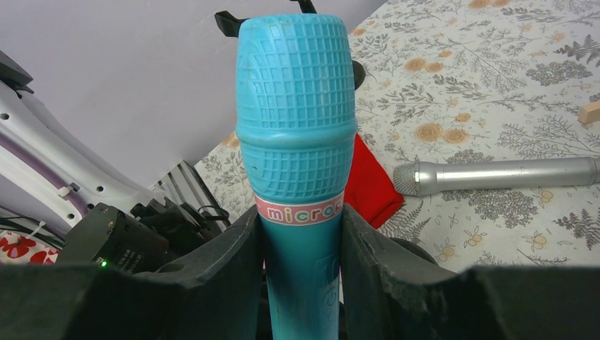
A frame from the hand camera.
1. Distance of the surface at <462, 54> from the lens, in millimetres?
about 552 mm
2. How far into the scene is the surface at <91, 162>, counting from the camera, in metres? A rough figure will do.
about 0.34 m
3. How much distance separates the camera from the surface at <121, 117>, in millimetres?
about 619 mm
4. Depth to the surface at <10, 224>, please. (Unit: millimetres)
about 572 mm
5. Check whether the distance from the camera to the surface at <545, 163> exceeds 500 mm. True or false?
false
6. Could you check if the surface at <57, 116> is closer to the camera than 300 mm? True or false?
false
